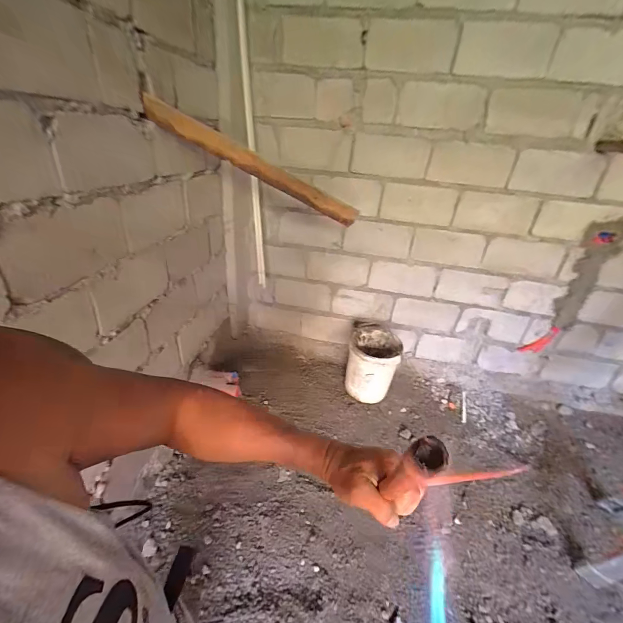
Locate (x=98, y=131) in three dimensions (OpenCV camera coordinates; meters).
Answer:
(-0.706, -0.598, 1.043)

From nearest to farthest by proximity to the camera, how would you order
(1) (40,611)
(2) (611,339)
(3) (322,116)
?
(1) (40,611)
(3) (322,116)
(2) (611,339)

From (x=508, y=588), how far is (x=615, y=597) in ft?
1.229

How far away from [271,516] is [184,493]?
15.16 inches

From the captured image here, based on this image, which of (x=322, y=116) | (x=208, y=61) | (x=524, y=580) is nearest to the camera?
(x=524, y=580)

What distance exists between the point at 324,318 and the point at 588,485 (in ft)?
5.274

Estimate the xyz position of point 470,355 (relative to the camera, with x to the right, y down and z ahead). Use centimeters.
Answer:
(103.6, 28.4, 204.1)

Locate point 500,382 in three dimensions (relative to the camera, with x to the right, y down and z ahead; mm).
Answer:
(1206, 456, 2005)

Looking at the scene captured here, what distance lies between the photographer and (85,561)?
19.6 cm

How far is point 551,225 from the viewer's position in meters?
1.659

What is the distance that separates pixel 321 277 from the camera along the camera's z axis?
6.661 ft

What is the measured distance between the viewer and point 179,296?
144.3 cm

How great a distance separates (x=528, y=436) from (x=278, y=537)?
1.450m

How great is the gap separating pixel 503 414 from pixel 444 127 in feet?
5.315

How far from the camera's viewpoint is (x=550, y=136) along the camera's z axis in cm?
150.3

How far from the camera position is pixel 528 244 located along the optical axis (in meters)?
1.714

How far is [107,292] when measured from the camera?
3.330 ft

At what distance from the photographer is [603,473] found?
1.603 meters

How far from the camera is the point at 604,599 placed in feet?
3.696

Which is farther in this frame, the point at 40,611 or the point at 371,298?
the point at 371,298

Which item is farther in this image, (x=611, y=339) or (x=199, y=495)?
(x=611, y=339)

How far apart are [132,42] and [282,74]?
0.801 m

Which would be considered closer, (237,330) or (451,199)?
(451,199)
